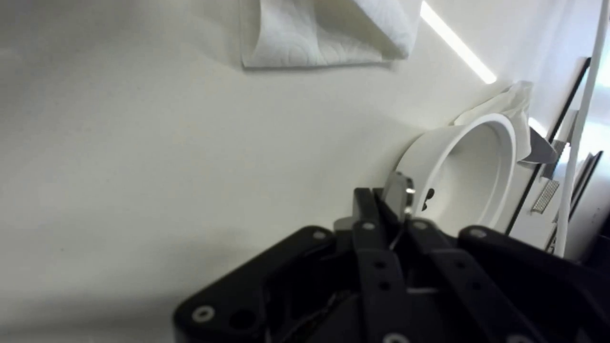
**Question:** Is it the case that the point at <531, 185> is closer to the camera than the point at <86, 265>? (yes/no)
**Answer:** no

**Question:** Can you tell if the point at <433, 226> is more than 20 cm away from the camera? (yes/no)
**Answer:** no

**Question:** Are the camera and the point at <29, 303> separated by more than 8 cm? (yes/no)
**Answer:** yes

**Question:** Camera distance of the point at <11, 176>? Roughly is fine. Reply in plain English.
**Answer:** As far as I can tell, the point at <11, 176> is 15 cm from the camera.

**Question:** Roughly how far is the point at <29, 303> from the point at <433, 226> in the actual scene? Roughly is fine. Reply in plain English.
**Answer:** A string stretched from the point at <29, 303> to the point at <433, 226> would measure 20 cm.

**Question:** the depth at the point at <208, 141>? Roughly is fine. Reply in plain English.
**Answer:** Along the camera's viewing axis, the point at <208, 141> is 20 cm out.

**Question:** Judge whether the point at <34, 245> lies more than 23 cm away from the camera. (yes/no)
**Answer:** no

